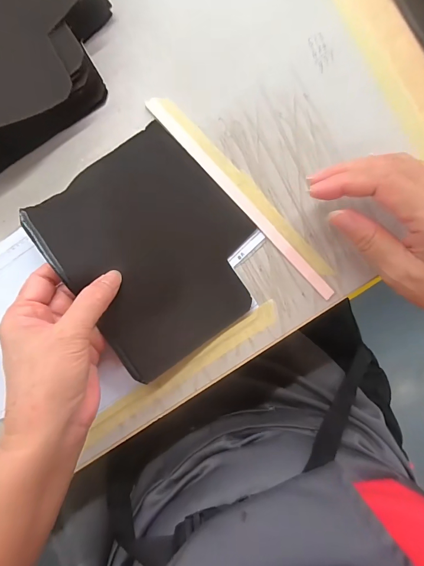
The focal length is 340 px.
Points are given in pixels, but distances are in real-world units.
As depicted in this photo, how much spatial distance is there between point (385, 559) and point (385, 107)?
0.315 meters

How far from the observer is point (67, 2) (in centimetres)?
24.4

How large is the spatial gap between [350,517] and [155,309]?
0.639 feet

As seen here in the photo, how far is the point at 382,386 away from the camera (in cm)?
44.1

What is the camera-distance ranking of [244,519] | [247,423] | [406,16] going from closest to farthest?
[244,519]
[406,16]
[247,423]

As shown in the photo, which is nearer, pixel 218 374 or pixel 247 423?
pixel 218 374

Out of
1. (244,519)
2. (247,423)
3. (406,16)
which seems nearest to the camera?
(244,519)

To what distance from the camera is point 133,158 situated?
275 millimetres

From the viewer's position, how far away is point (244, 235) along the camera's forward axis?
0.928 ft

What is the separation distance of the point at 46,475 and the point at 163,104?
0.930ft

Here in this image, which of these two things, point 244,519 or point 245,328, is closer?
point 244,519

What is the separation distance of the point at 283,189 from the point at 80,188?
0.166 metres

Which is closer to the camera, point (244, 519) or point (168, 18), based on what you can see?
point (244, 519)

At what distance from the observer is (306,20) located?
0.274m

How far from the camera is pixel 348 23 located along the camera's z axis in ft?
0.896

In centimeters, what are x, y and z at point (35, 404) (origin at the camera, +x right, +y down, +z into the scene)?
(-10.9, 7.5, 20.7)

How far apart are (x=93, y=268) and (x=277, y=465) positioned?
234 millimetres

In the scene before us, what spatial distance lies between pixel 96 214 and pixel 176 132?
94 mm

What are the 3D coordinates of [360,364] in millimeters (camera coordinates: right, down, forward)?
(179, 98, 406)

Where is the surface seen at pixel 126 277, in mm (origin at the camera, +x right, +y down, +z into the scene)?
(-68, -4, 269)

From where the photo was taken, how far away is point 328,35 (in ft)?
0.898

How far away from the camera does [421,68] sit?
0.896 feet

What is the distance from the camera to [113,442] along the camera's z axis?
0.288m
